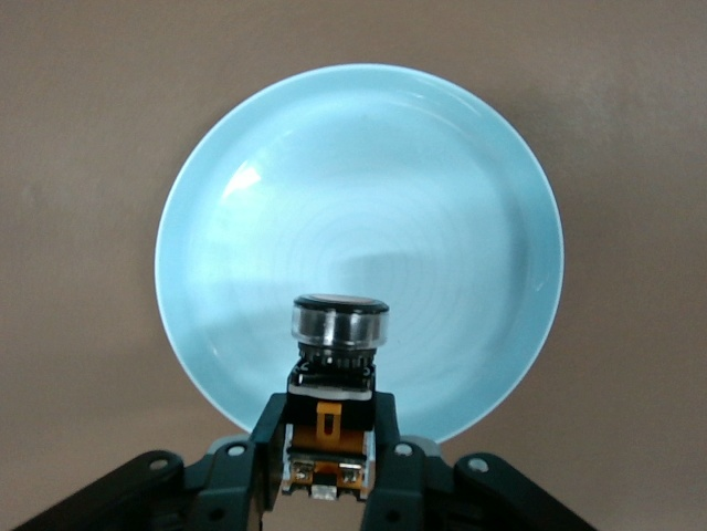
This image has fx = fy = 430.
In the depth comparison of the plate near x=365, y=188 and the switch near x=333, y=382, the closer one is the switch.
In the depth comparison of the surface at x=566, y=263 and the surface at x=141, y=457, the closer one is the surface at x=141, y=457.
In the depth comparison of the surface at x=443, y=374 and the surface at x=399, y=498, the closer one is the surface at x=399, y=498.
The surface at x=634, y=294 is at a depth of 9 inches.
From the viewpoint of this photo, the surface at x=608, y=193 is 8 inches away.
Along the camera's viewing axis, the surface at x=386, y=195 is 8 inches out.
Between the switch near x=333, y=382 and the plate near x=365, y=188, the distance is 4 inches.
